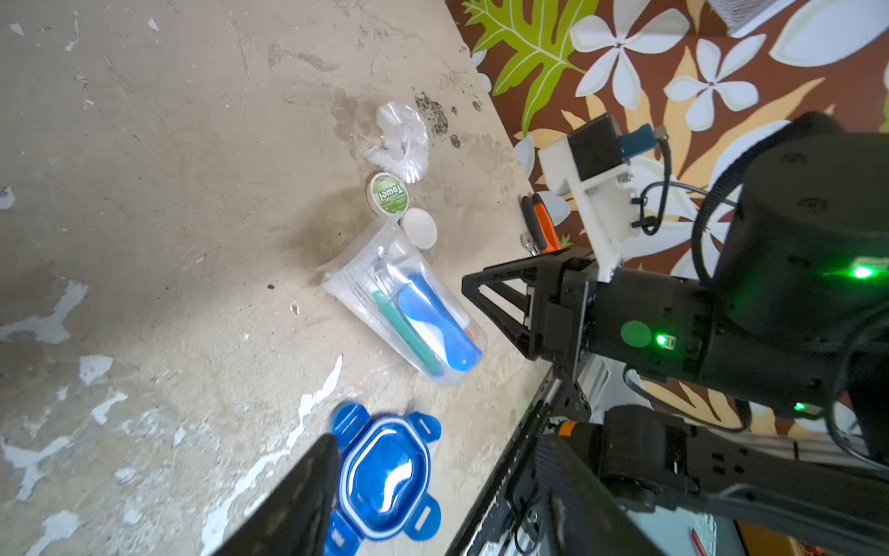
lateral move to align with the blue lid near (387, 502) ... 4.6 centimeters left
gripper approach distance the blue lid near (387, 502) ... 9.0 centimeters
